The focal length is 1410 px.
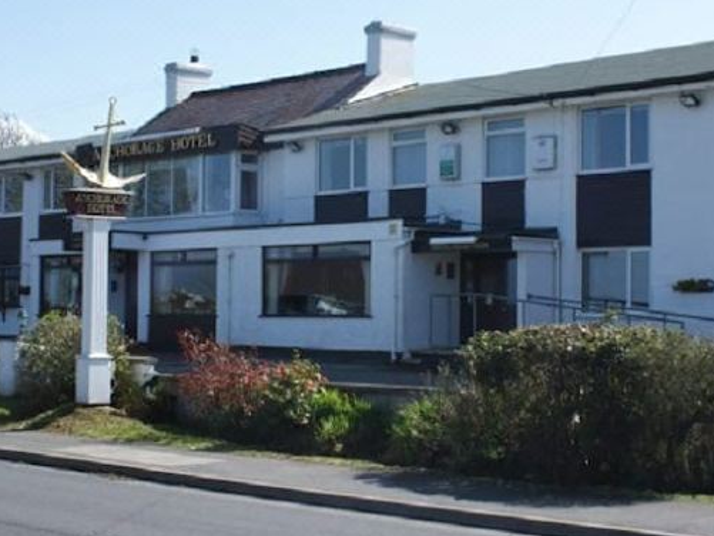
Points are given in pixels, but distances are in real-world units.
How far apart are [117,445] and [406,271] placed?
11.7 meters

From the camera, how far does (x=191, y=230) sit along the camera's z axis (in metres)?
36.0

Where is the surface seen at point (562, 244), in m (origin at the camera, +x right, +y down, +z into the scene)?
(4.12, -0.47, 28.19)

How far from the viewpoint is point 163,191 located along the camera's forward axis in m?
38.0

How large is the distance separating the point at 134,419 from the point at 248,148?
601 inches

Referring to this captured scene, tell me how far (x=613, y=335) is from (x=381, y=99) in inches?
856

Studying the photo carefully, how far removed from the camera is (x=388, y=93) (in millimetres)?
36875

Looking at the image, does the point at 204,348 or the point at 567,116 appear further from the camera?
the point at 567,116

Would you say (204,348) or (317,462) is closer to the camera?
(317,462)

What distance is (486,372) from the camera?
15.3 metres

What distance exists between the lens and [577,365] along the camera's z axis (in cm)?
1454

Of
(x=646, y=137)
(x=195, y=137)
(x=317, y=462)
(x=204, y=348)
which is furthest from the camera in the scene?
(x=195, y=137)

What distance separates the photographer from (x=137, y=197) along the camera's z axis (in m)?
39.0

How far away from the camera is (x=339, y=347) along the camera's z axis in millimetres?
30791

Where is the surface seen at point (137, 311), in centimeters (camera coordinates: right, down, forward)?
(-570, 112, 3694)

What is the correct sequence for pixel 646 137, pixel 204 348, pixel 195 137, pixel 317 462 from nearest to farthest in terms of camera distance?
pixel 317 462, pixel 204 348, pixel 646 137, pixel 195 137

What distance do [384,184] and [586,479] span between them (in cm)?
1781

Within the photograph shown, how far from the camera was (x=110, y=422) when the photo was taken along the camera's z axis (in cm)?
2031

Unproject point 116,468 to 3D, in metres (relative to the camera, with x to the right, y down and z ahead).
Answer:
(-2.78, 2.31, 16.50)

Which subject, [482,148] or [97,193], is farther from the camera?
[482,148]

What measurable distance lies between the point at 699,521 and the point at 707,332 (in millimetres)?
13667

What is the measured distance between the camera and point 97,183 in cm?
2111

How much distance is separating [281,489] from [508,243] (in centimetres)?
1382
